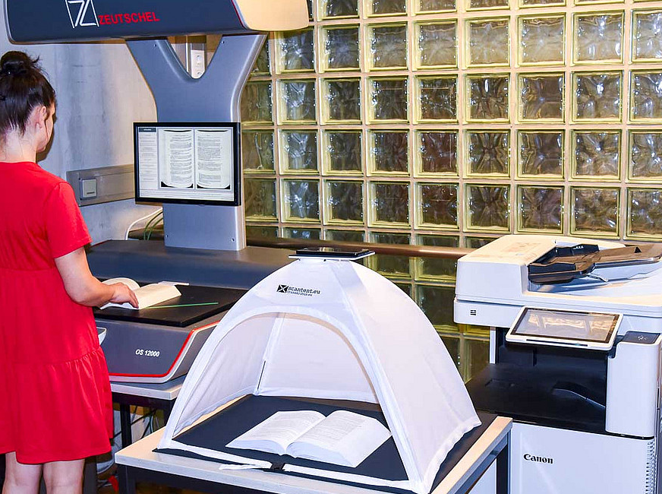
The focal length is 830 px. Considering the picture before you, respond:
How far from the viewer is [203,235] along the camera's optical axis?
9.08ft

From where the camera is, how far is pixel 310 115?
11.6 feet

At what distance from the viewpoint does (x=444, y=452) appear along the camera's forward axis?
1502 mm

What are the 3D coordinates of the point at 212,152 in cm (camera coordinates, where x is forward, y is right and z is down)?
(263, -38, -30)

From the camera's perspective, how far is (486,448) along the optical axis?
1.59 meters

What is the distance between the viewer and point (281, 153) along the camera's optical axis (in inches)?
142

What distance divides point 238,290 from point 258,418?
799 millimetres

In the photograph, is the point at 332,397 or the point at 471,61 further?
the point at 471,61

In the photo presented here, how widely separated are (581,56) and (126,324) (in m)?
1.91

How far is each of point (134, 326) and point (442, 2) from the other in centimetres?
182

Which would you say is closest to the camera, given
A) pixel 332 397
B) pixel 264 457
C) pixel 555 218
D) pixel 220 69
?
pixel 264 457

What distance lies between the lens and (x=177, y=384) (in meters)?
2.10

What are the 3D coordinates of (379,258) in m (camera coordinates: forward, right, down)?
(3.28, 0.19, 0.05)

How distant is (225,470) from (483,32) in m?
2.22

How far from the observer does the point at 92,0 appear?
250 cm

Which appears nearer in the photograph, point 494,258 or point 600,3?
point 494,258

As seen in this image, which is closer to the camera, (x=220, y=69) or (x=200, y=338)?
(x=200, y=338)

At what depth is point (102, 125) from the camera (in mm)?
3157

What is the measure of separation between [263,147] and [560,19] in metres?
1.34

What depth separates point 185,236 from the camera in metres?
2.81

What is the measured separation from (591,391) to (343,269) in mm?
830

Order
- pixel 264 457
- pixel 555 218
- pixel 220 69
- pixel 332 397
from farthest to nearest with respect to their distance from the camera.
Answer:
pixel 555 218, pixel 220 69, pixel 332 397, pixel 264 457

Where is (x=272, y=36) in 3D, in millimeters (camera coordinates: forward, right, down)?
(3536, -249, -904)
